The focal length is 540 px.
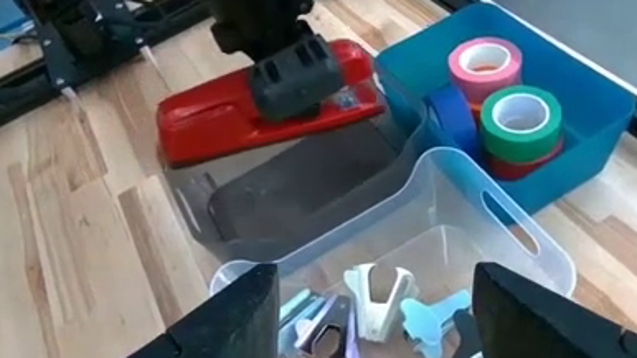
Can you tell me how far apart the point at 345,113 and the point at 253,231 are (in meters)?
0.133

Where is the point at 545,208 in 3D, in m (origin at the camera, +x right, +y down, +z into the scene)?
(0.179, 0.023, 0.413)

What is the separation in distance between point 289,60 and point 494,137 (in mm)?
181

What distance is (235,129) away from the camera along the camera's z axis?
395 mm

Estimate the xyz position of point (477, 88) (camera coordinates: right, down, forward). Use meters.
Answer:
(0.134, -0.076, 0.446)

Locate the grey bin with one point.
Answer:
(291, 200)

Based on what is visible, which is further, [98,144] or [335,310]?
[98,144]

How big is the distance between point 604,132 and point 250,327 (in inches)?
14.29

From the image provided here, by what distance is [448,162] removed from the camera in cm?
39.0

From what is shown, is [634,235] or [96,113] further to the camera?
[96,113]

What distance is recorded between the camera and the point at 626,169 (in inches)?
16.37

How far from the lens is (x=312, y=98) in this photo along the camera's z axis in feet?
1.056

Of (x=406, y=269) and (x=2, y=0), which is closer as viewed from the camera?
(x=406, y=269)

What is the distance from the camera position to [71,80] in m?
0.671

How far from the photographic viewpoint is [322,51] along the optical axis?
31.5 cm

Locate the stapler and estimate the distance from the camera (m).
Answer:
[208, 121], 0.386 m

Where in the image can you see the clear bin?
(522, 248)

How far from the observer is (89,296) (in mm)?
470

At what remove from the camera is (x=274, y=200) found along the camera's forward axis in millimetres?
487

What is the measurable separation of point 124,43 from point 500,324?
692 mm

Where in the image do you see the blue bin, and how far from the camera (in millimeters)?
(588, 101), 410 millimeters
